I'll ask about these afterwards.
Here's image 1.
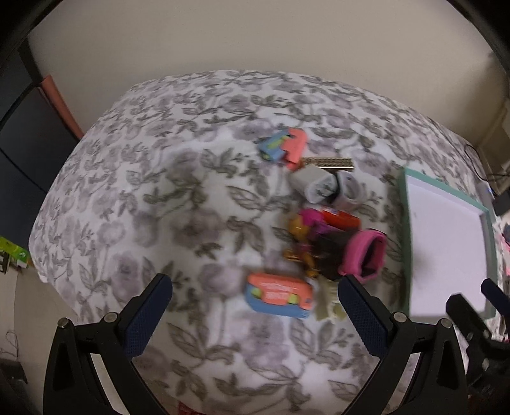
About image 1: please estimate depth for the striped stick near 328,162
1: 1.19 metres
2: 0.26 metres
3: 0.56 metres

2

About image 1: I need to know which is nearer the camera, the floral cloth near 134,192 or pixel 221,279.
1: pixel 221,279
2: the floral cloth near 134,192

1

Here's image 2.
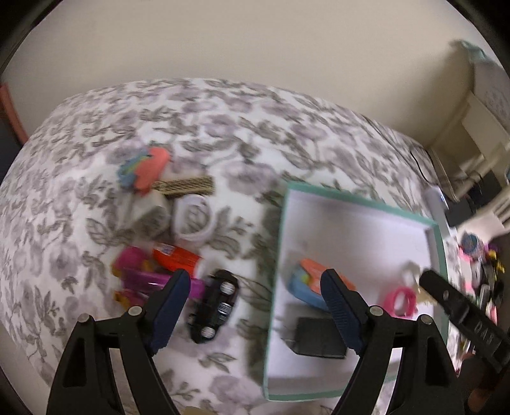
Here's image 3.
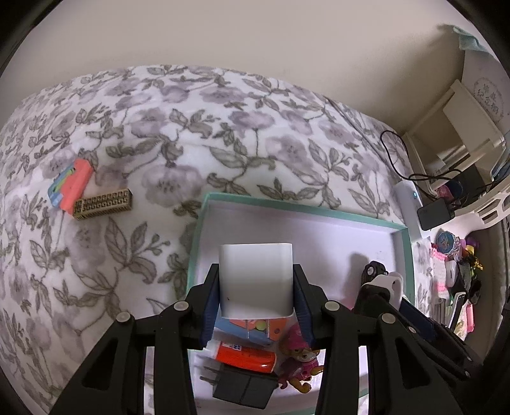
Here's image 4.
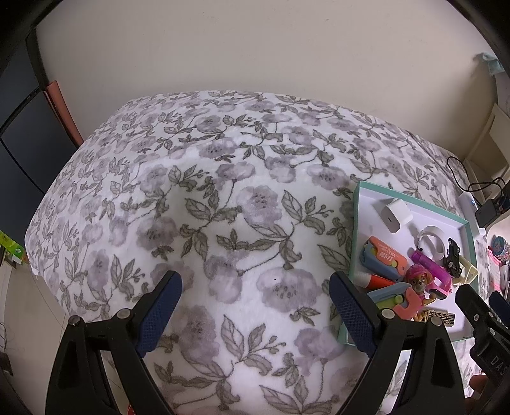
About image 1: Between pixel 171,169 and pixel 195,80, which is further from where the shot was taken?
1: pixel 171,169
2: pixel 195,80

2

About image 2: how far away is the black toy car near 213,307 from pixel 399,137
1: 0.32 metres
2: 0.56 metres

2

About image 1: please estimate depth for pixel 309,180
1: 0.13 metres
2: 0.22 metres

2

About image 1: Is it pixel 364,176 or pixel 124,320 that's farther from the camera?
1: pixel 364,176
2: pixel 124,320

1

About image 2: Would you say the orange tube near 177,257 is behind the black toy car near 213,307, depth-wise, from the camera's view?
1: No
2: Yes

2

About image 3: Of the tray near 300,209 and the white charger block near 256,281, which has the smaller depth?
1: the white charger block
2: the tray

1

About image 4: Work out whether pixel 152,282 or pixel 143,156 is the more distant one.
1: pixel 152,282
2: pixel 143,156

2

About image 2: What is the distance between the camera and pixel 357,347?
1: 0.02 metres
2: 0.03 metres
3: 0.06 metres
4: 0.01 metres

3

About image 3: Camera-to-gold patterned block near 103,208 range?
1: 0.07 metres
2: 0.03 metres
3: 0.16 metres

3

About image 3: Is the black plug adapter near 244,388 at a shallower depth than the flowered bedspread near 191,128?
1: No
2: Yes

2

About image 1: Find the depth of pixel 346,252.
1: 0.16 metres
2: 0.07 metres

1

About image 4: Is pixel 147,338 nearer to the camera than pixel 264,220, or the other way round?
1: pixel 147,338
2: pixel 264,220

1

